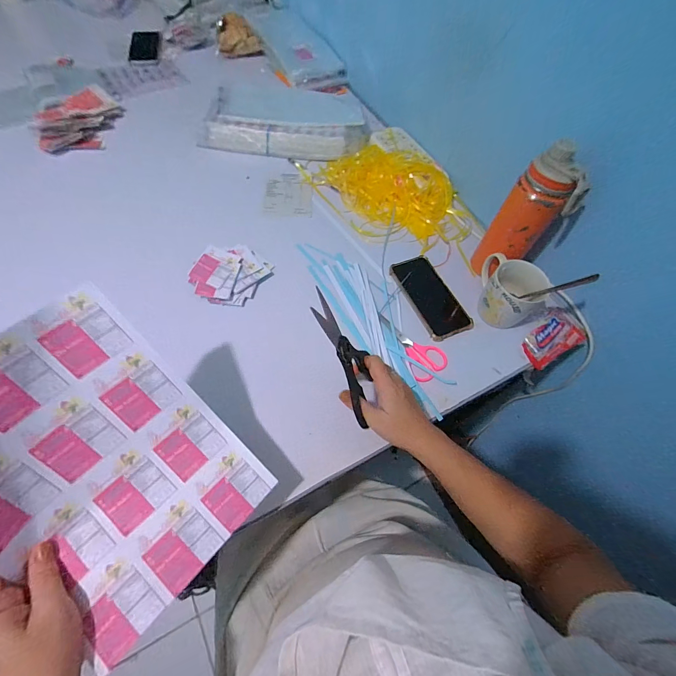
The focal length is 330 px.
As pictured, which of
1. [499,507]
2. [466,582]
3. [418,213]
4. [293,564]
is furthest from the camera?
[418,213]

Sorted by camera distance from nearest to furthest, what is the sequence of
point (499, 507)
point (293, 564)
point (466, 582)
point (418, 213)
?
point (466, 582), point (499, 507), point (293, 564), point (418, 213)

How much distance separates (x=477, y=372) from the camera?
53.3cm

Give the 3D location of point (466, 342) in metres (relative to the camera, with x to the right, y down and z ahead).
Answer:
(0.213, 0.008, 0.555)

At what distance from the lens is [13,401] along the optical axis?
0.939ft

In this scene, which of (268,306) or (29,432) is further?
(268,306)

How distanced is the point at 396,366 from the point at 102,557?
410mm

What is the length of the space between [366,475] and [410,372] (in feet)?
1.071

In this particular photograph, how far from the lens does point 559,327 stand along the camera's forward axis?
55.0 centimetres

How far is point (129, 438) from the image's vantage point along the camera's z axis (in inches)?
13.60

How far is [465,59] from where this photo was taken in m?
0.630

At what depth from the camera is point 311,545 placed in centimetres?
52.2

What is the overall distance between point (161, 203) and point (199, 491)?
51.7 cm

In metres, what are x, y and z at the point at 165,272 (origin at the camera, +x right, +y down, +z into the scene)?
(-0.283, -0.108, 0.548)

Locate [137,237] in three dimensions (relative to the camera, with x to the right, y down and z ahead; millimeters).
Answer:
(-338, -169, 563)

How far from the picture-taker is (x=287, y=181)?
71.9cm

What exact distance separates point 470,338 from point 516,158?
1.144 ft

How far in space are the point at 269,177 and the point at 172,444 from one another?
58.2cm

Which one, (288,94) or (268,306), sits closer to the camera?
(268,306)

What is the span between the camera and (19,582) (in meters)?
0.280

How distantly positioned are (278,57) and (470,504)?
1025 mm

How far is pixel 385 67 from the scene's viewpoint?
747mm

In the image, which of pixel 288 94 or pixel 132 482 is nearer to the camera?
pixel 132 482
